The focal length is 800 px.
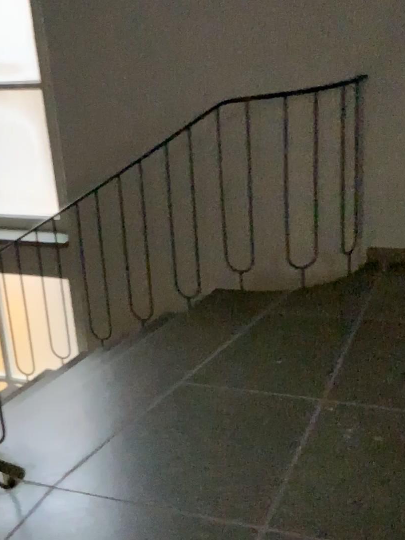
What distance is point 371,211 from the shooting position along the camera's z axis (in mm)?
3997

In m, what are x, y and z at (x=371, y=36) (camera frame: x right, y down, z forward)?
(0.77, -1.07, 3.70)

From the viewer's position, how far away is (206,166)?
166 inches

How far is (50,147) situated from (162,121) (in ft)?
2.41

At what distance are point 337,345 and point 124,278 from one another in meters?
1.64

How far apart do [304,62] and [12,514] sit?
2525 millimetres

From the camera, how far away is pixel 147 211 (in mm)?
4406

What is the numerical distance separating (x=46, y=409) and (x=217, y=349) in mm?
739

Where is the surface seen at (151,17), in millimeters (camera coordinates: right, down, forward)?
(-262, -1282, 4044)

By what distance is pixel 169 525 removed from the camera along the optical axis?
222 centimetres

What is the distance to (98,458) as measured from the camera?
2575 mm

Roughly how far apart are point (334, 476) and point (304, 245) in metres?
1.92

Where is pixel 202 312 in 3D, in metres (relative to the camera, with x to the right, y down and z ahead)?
(0.00, 0.20, 3.70)

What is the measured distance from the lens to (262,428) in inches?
105

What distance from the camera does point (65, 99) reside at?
14.4 ft

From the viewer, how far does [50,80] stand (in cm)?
436

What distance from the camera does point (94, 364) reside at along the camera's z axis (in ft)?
11.1
